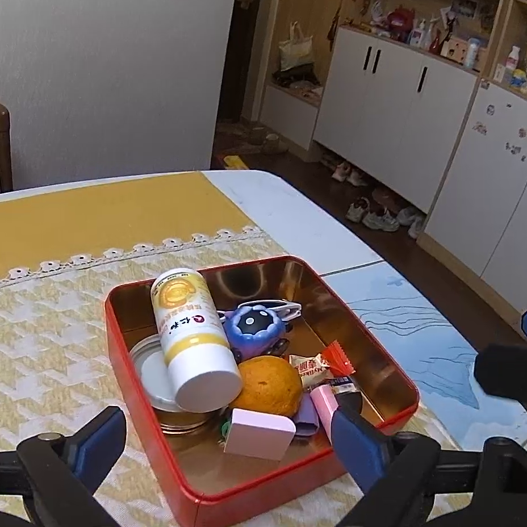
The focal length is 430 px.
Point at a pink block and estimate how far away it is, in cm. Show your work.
Position in the image: (256, 434)
Opposite edges: (229, 430), (291, 441)
Size in the image = √((291 - 229)² + (441 - 430)²) = 63 px
Actual size ≈ 4.1 cm
Depth = focal length · actual size / size in the image = 430 · 4.1 / 63 = 28.0 cm
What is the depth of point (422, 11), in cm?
185.1
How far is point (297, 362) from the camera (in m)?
0.333
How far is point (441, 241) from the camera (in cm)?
197.3
